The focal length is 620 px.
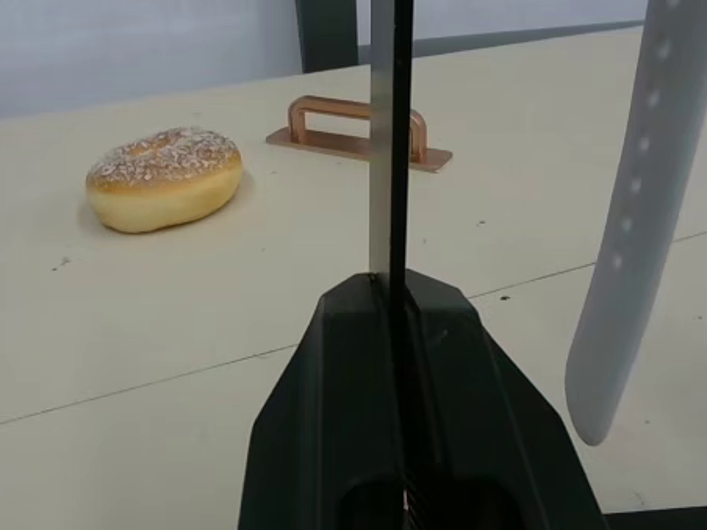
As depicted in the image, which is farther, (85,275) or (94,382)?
(85,275)

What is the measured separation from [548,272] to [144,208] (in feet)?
0.675

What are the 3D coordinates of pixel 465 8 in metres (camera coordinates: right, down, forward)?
(0.159, -0.365, 0.867)

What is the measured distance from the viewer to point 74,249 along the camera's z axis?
325 millimetres

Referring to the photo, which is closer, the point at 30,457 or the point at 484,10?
the point at 30,457

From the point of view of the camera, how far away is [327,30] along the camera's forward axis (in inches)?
30.14

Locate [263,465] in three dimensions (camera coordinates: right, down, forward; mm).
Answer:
(-9, 20, 63)

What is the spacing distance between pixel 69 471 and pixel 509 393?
0.576 feet

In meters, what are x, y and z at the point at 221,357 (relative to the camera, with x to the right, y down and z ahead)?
(-0.052, 0.036, 0.242)

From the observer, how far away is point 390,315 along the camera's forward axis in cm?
7.9

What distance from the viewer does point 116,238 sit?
33.4cm

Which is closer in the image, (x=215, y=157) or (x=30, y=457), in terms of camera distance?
(x=30, y=457)

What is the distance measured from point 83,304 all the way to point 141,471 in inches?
4.34

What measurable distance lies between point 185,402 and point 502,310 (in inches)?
5.17

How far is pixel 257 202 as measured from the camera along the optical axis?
36.3 cm

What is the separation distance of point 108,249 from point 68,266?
23 mm

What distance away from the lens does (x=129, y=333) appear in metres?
0.258

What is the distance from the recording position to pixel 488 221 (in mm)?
329

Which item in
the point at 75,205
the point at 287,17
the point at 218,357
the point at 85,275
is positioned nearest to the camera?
the point at 218,357

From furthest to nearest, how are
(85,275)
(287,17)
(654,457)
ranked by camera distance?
(287,17)
(85,275)
(654,457)

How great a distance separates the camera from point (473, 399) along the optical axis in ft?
0.217

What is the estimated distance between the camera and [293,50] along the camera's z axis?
0.787 m

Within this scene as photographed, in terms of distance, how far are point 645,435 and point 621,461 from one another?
0.051ft
